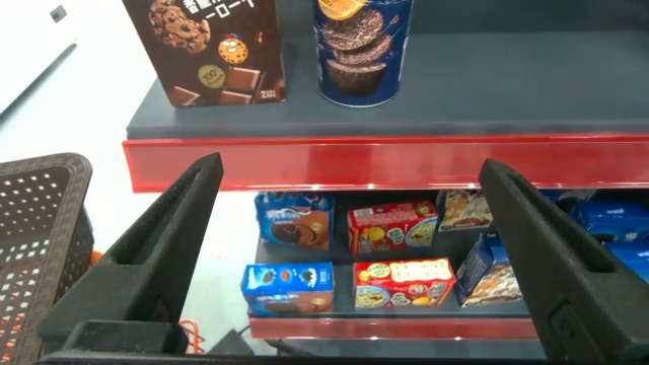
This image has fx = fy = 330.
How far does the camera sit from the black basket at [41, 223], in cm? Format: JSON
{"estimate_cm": 32.7}
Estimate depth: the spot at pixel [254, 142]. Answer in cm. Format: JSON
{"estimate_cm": 23.6}
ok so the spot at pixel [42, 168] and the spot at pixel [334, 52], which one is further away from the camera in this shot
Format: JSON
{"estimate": "spot at pixel [42, 168]"}
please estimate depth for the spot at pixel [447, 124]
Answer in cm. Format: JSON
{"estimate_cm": 23.2}
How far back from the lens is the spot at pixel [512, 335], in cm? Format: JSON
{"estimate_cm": 53.9}
